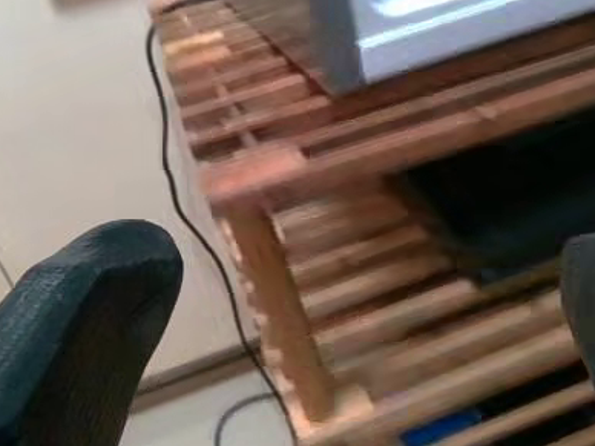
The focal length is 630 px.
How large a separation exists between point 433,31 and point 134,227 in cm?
28.4

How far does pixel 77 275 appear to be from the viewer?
7.5 cm

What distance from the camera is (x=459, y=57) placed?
355 millimetres

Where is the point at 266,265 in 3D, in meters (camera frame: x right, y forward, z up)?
(-0.016, 0.324, -0.022)

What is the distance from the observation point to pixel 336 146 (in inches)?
12.35

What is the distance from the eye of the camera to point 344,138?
12.57 inches

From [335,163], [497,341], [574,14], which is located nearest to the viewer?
[335,163]

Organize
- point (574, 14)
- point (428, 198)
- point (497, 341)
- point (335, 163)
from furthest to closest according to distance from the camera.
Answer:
point (428, 198)
point (497, 341)
point (574, 14)
point (335, 163)

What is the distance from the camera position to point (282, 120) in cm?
35.5

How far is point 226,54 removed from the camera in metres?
0.48

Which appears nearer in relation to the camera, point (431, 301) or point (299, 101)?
point (299, 101)

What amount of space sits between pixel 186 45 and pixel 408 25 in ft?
0.81

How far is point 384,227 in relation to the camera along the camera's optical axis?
56.0 cm

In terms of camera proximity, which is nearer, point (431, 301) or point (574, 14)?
point (574, 14)

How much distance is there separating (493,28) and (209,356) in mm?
728

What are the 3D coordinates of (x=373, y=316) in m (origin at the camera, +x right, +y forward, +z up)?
(0.057, 0.470, -0.069)

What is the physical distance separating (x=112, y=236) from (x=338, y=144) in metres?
0.23

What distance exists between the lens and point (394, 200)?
0.59m

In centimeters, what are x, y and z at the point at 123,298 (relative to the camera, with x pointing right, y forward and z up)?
(-2.2, 8.2, -1.0)

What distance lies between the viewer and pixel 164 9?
0.67 m

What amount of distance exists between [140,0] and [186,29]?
166 millimetres

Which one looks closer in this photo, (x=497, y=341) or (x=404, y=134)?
(x=404, y=134)
